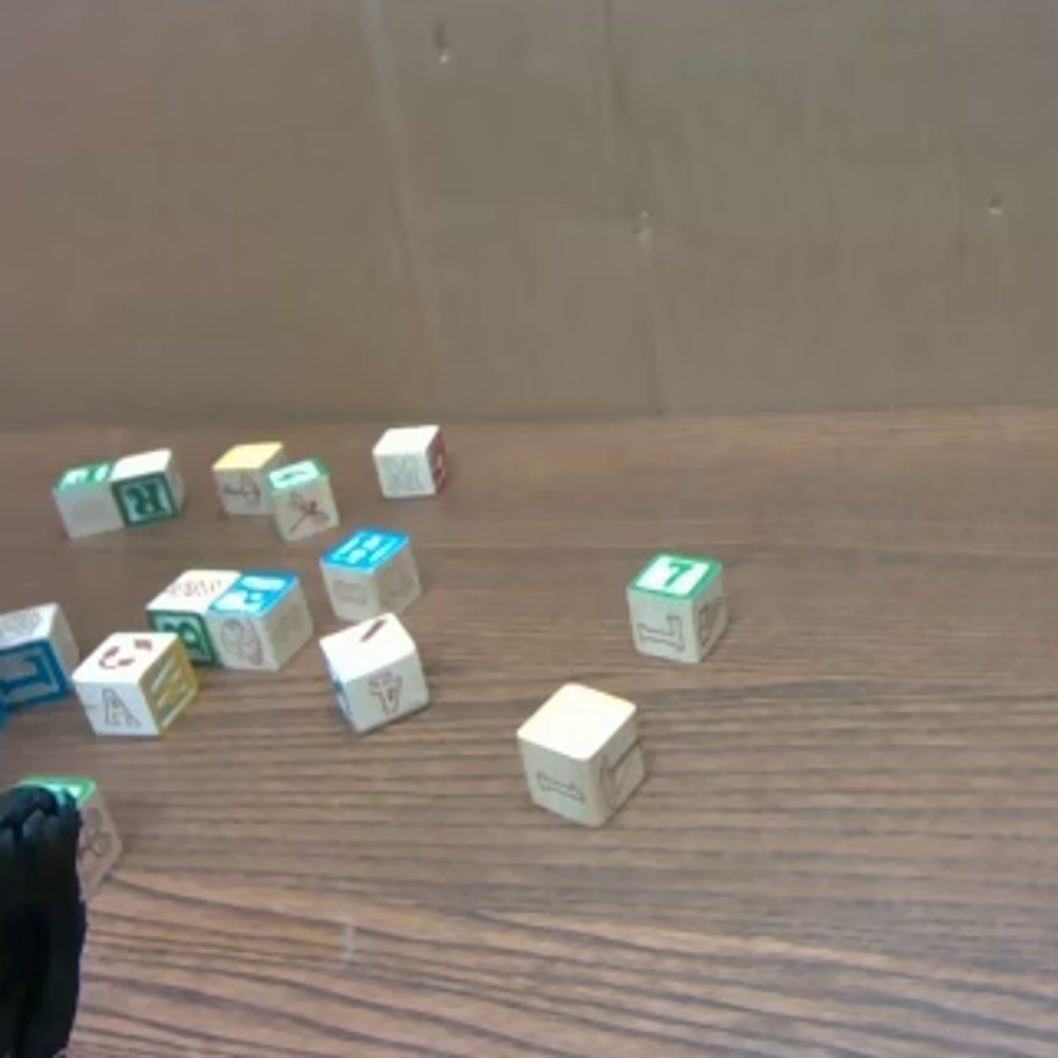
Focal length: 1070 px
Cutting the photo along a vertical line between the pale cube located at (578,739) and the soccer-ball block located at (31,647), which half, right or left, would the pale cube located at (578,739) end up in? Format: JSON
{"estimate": "right"}

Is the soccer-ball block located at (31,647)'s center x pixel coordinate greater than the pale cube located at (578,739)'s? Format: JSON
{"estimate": "no"}

